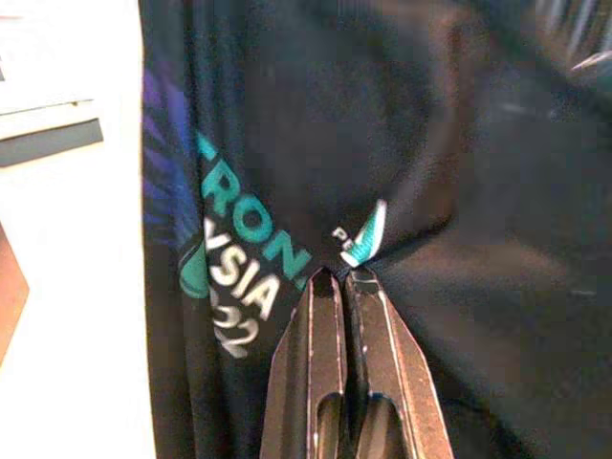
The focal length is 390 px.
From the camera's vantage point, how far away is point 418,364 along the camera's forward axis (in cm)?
6.8

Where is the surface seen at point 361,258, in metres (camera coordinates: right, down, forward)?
(0.014, 0.008, 0.105)

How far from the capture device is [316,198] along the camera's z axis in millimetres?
113

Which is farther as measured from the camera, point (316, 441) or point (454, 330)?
point (454, 330)

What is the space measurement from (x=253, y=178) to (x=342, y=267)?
0.041m

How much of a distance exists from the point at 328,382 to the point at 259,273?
64 mm

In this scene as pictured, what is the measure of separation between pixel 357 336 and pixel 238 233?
6.4 cm

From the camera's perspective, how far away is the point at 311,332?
0.073 meters

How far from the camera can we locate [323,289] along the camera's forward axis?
8.5 cm

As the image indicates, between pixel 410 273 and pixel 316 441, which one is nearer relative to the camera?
pixel 316 441

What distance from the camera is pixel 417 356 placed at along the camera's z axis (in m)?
0.070

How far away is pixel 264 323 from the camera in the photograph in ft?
0.398

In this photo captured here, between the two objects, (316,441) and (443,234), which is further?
(443,234)

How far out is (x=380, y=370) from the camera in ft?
0.214

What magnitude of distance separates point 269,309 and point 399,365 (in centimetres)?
6.7

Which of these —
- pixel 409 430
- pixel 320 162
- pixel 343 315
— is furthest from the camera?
pixel 320 162

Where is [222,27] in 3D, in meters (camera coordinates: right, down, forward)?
(-0.023, -0.054, 0.105)

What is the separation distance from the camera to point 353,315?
7.6 cm

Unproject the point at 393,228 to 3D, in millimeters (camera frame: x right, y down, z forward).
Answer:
(22, 0, 103)

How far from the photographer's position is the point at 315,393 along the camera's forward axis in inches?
2.49

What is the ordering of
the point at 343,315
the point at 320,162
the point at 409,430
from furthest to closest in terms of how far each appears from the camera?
the point at 320,162
the point at 343,315
the point at 409,430

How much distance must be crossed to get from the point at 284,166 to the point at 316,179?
0.50 inches

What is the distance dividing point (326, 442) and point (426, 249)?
0.057 metres
